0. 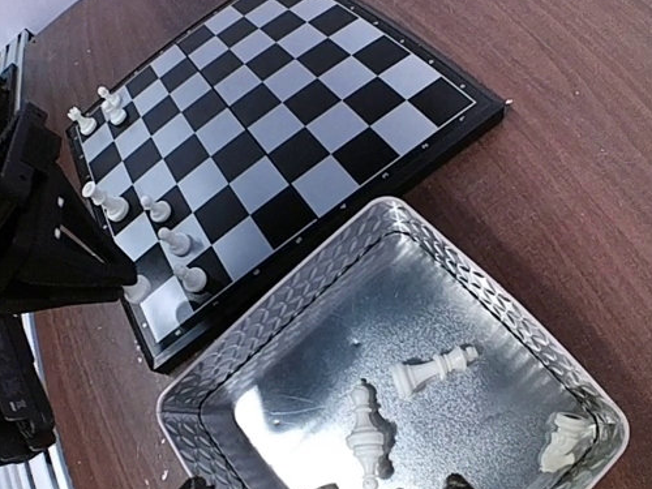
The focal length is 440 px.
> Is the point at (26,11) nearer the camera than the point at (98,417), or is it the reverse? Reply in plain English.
Pretty sure it's the point at (98,417).
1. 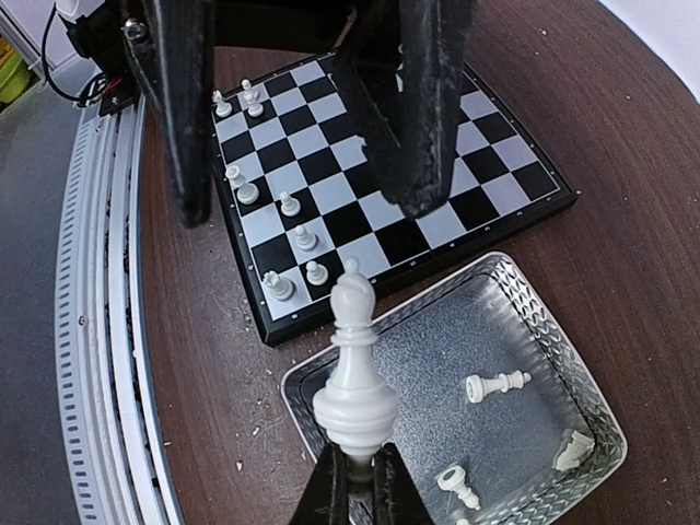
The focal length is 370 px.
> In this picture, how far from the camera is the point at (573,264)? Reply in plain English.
That's 26.8 centimeters.
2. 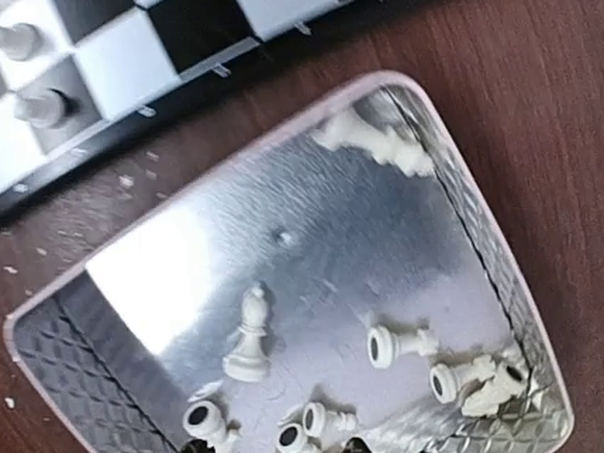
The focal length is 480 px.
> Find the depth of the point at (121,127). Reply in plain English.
Somewhere near 16.6 centimeters.
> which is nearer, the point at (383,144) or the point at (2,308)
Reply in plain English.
Going with the point at (383,144).
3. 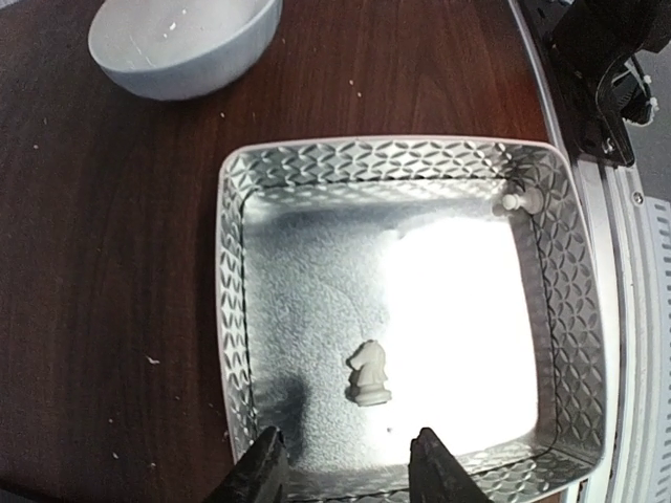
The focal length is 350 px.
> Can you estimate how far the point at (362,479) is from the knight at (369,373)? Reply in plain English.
Estimated: 5.9 centimeters.
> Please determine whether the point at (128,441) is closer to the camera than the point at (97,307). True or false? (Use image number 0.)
true
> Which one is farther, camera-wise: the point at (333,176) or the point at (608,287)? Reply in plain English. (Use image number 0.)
The point at (333,176), it's more distant.
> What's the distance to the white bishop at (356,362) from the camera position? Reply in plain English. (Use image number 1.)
It's roughly 8.0 centimeters from the lens.
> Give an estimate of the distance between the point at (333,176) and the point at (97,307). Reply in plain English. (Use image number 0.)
Straight line: 20.3 centimeters.
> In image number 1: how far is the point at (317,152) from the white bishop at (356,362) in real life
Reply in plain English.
Somewhere around 26.7 centimeters.
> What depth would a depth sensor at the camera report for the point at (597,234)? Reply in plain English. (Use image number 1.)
27.4 centimeters or so.
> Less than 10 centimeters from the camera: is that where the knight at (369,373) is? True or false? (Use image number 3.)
false
